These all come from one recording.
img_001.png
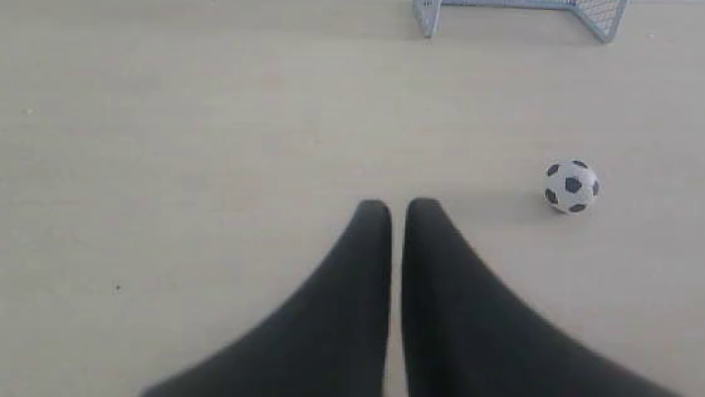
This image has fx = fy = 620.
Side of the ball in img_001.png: right.
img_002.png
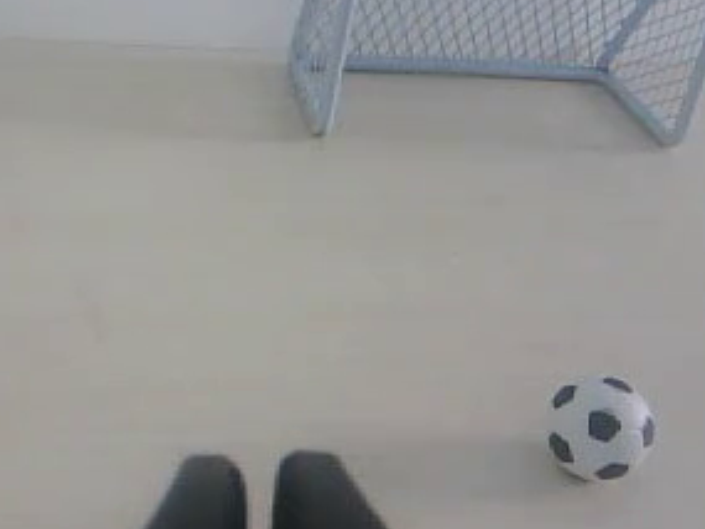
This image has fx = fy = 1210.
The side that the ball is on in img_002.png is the right.
